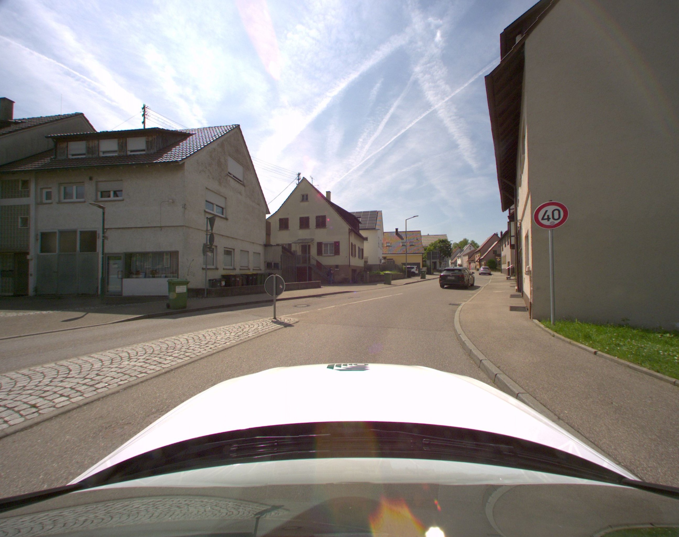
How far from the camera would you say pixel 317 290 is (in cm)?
1550

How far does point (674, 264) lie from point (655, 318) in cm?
111

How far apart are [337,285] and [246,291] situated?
8617mm

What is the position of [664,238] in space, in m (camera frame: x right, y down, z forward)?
(6.53, -0.58, 5.17)

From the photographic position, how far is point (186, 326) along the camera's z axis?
661 cm

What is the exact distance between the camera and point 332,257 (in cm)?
2489

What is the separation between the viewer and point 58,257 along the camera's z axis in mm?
12863

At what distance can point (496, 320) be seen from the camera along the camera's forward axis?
6.53 m

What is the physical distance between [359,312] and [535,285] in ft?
15.5

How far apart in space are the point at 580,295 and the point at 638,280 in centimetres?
97

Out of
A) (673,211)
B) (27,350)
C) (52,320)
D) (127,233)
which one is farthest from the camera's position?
(127,233)

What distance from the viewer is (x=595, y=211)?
5.73 meters

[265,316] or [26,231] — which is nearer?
[265,316]

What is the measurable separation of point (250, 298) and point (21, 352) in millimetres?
7522

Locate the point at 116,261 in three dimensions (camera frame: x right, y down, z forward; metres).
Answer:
(-11.33, -0.25, 12.67)

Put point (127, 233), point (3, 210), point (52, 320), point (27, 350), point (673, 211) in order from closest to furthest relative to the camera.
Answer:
point (27, 350), point (673, 211), point (52, 320), point (127, 233), point (3, 210)

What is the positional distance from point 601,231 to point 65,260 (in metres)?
21.1

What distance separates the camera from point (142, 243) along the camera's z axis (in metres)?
12.4

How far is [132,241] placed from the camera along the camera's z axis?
12479mm

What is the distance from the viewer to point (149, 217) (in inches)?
484

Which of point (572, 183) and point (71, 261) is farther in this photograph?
point (71, 261)

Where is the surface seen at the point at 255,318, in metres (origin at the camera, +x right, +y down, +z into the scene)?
(-2.67, 1.51, 7.61)
